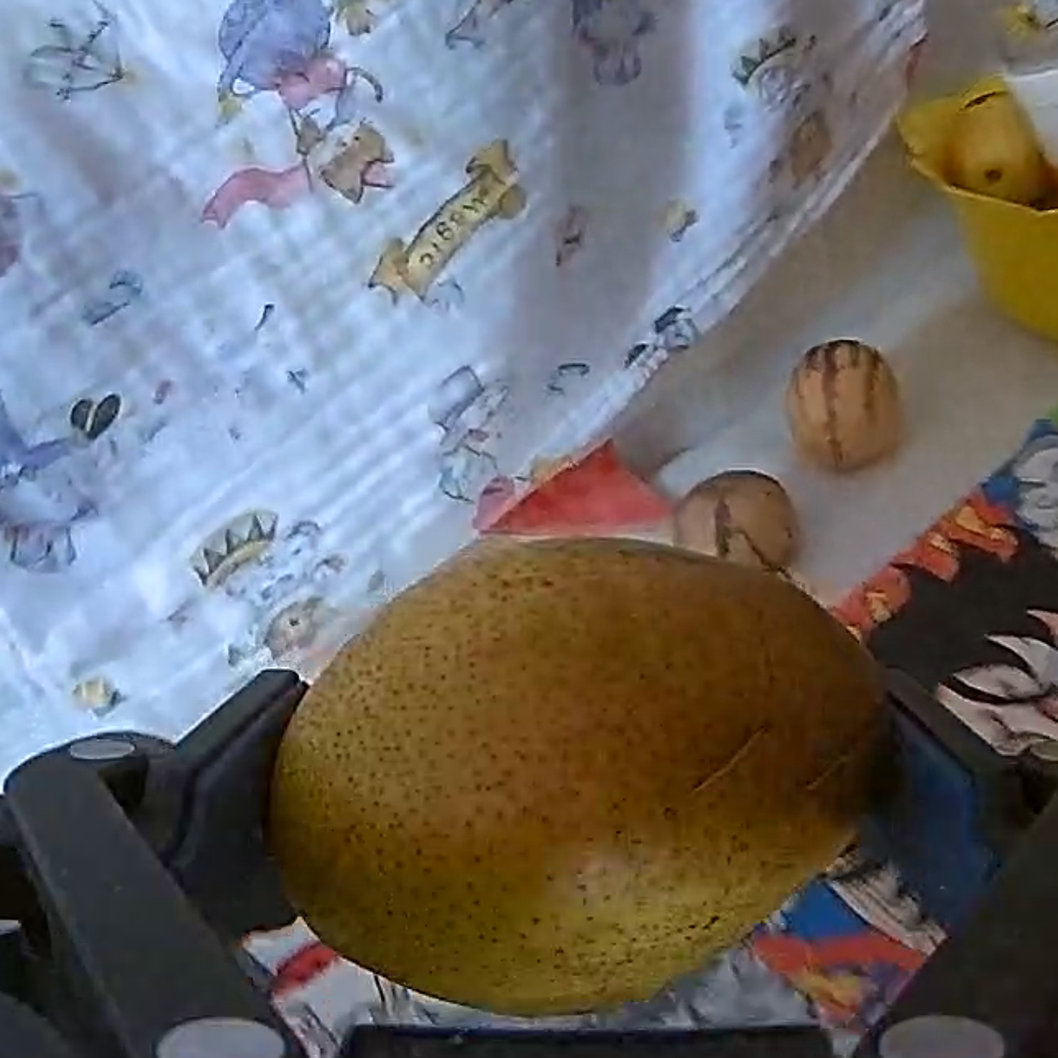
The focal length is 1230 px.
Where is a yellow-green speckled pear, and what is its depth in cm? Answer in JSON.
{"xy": [577, 771], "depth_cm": 9.9}
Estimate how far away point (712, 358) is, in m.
0.586
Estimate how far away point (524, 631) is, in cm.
10.6
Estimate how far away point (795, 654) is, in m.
0.111
